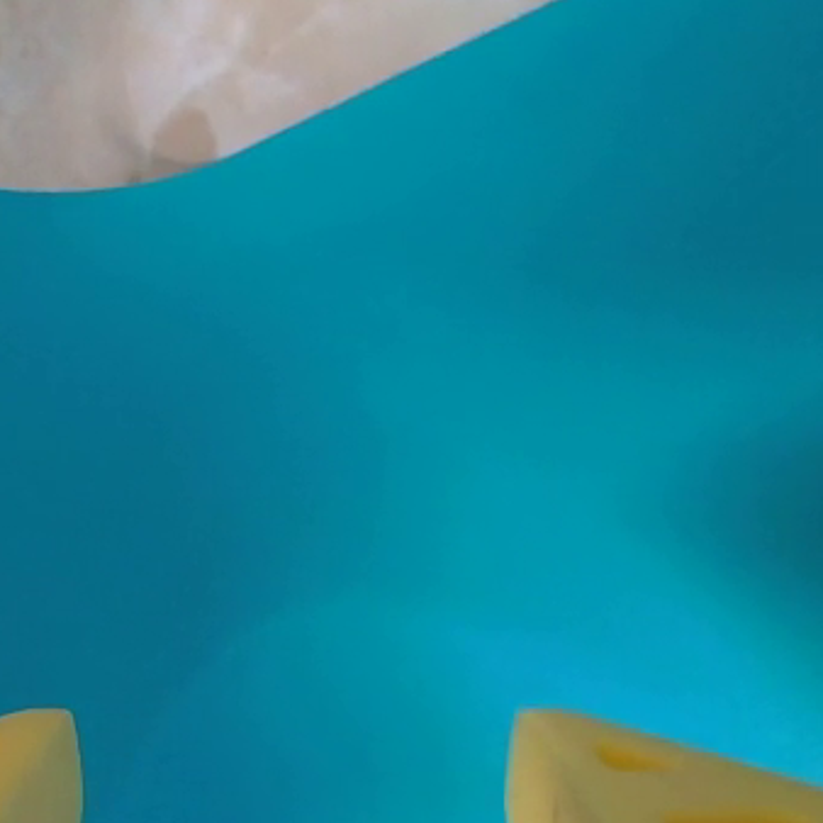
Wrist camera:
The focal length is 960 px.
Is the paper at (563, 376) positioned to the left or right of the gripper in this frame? right
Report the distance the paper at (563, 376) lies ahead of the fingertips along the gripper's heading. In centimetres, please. 3.9
